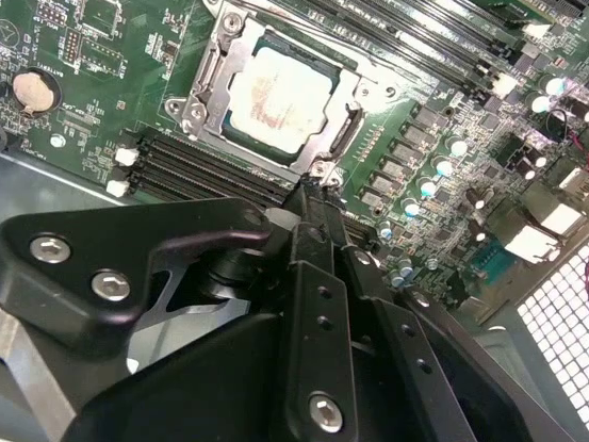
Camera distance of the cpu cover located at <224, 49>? around 198 millimeters
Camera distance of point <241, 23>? around 188 millimeters
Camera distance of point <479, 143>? around 222 millimeters
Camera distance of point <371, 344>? around 93 millimeters
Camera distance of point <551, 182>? around 224 millimeters
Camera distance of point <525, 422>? around 84 millimeters
